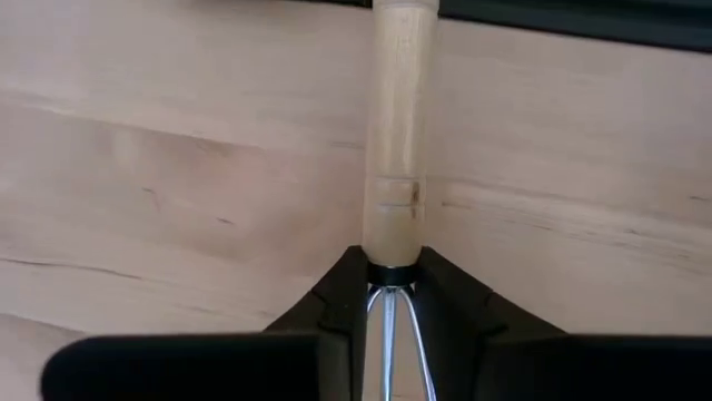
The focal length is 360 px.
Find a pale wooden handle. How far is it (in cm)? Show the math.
Position in the image: (384, 143)
Opposite edges: (368, 131), (421, 134)
Size in pixels = √((421 − 368)² + (134 − 131)²) = 53 px
Real size ≈ 1.4 cm
Distance from the camera = focal length × real size / size in pixels = 360 × 1.4 / 53 = 9.5 cm
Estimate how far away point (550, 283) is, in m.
0.134
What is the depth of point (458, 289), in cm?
7.6
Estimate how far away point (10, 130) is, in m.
0.156
